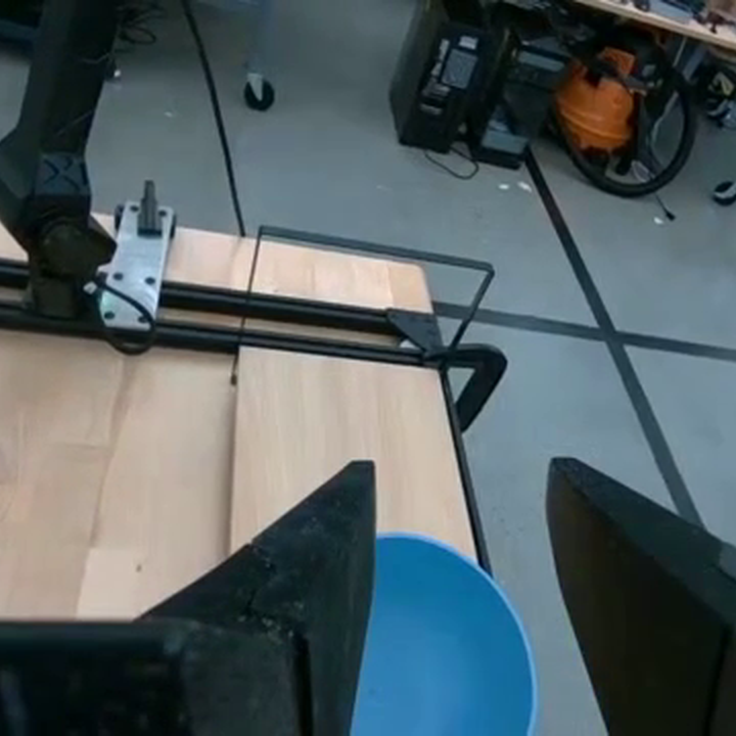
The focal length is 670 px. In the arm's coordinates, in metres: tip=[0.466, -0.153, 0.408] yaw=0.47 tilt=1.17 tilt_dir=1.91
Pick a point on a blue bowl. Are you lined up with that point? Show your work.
Blue bowl: pixel (444, 614)
Spot straight below the gripper: below the picture
Error right in the picture ≈ 0.105 m
Error up in the picture ≈ 0.123 m
Picture right, in the arm's axes = (cos(yaw), sin(yaw)) = (cos(0.47), sin(0.47)) = (0.892, 0.453)
Picture up, in the arm's axes = (-sin(yaw), cos(yaw)) = (-0.453, 0.892)
Move = error right × picture right + error up × picture up = 0.105 × (0.892, 0.453) + 0.123 × (-0.453, 0.892) = (0.038, 0.157) m
Goal = tip + move = (0.466, -0.153) + (0.038, 0.157) = (0.504, 0.004) m
Length of the move = √(0.038² + 0.157²) = 0.162 m
Lined up (within 0.02 m)? 0.162 ≥ 0.02, so no
